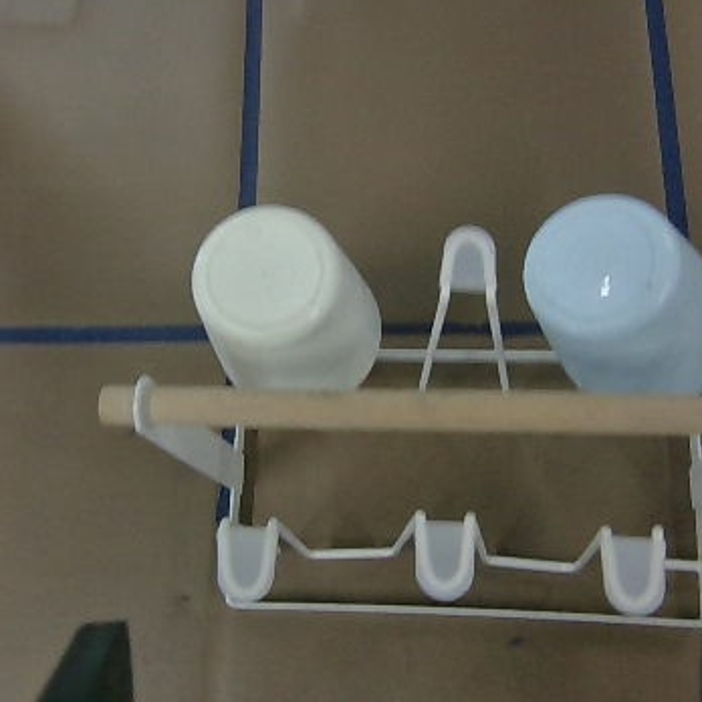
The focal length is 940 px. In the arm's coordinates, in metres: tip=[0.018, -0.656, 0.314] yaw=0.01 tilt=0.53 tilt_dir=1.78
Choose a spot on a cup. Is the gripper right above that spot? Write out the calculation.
Cup: pixel (632, 307)
Going straight down, the gripper lands at: (454, 679)
Gap right in the picture ≈ 0.074 m
Gap up in the picture ≈ 0.117 m
Picture right, in the arm's axes = (cos(yaw), sin(yaw)) = (cos(0.01), sin(0.01)) = (1.000, 0.010)
Picture up, in the arm's axes = (-sin(yaw), cos(yaw)) = (-0.010, 1.000)
Move = gap right × picture right + gap up × picture up = 0.074 × (1.000, 0.010) + 0.117 × (-0.010, 1.000) = (0.073, 0.118) m
New position = tip + move = (0.018, -0.656) + (0.073, 0.118) = (0.091, -0.538) m
Length of the move = √(0.073² + 0.118²) = 0.139 m
Lined up (within 0.02 m)? 0.139 ≥ 0.02, so no
